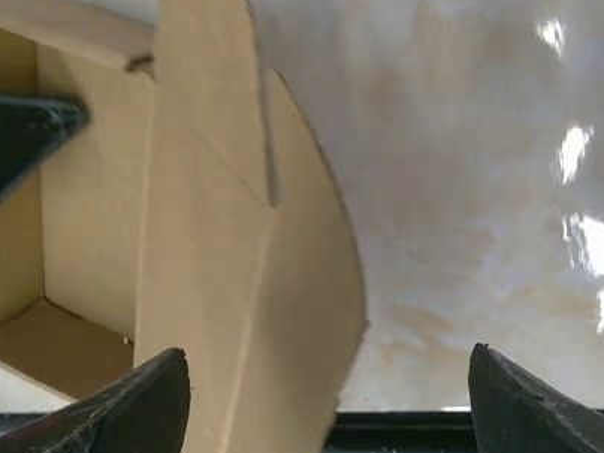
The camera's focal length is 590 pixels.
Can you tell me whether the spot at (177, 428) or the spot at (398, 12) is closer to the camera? That's the spot at (177, 428).
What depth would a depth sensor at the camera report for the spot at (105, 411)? Around 3.8 inches.
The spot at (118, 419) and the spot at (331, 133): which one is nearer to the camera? The spot at (118, 419), I think.
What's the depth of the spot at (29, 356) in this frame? About 12.8 inches from the camera.
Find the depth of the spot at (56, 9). The spot at (56, 9) sits about 10.5 inches away.
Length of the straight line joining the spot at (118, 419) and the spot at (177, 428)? approx 1.4 inches
